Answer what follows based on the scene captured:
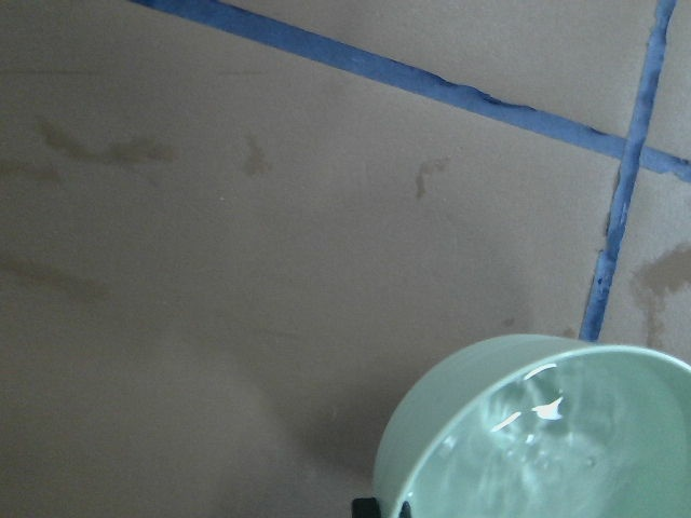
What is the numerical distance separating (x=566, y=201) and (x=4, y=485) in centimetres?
25.1

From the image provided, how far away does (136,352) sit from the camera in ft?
0.620

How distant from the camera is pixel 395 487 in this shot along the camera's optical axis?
0.152 meters

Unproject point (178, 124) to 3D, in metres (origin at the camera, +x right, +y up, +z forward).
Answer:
(-0.062, 0.051, 0.185)

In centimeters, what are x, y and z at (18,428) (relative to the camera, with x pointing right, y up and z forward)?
(-11.9, -6.1, 18.2)

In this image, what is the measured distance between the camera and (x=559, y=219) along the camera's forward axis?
222 millimetres

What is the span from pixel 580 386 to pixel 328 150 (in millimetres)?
130

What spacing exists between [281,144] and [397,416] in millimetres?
111

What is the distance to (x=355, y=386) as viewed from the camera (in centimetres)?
20.8

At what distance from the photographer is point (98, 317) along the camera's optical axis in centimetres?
18.5

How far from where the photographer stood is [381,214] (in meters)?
0.205

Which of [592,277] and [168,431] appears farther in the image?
[592,277]

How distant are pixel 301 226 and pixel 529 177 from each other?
0.101 meters

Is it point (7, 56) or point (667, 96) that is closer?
point (7, 56)

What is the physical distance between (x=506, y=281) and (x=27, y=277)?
18.8cm

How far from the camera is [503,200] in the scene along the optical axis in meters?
0.216

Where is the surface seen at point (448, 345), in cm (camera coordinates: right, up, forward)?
(4.4, -3.6, 21.6)

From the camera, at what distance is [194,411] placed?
7.69 inches

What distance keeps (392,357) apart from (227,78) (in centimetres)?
12.8

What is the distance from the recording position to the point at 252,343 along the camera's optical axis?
198mm

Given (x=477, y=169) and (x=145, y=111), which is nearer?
(x=145, y=111)
